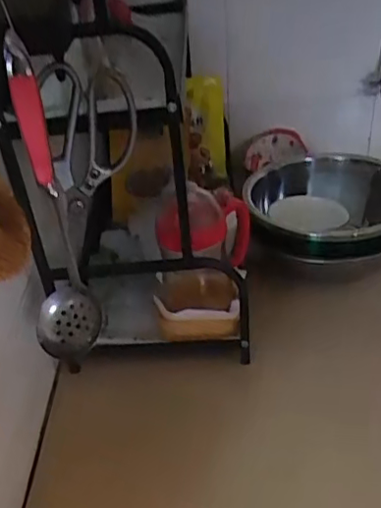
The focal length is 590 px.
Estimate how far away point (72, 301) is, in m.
0.464
